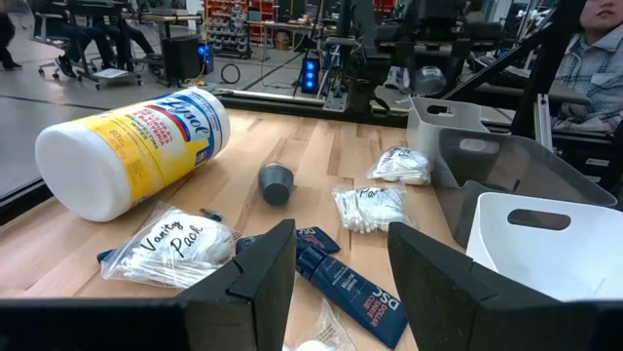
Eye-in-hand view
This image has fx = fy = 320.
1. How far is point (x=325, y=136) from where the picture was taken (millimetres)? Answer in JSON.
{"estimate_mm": 596}
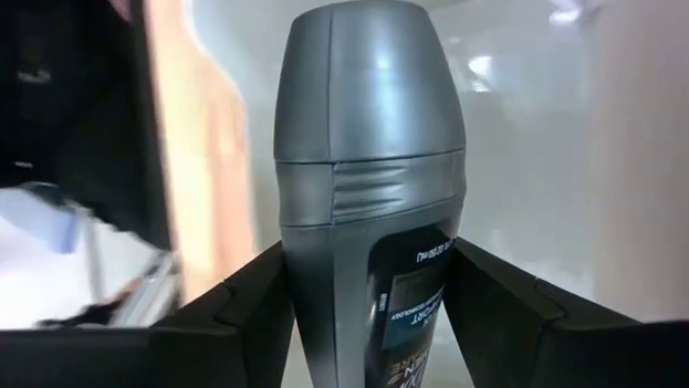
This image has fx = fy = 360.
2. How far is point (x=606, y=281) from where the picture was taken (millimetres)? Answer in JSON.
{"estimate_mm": 150}
